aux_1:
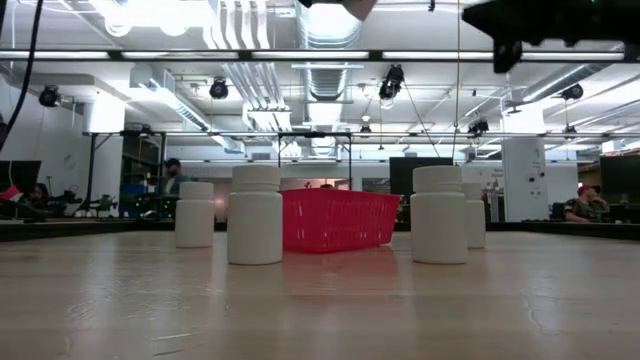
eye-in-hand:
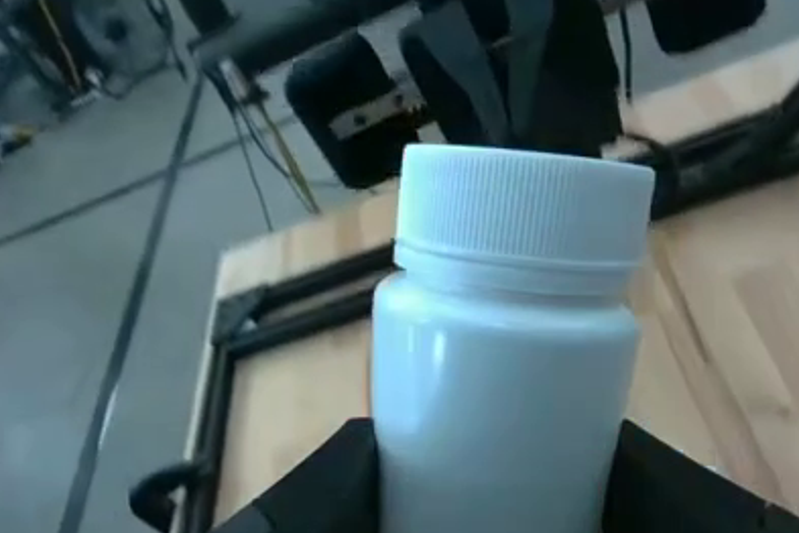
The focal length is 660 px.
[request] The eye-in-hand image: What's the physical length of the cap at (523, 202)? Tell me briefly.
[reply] Estimated 32 mm.
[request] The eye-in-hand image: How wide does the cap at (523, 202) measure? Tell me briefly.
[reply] 16 mm, roughly.
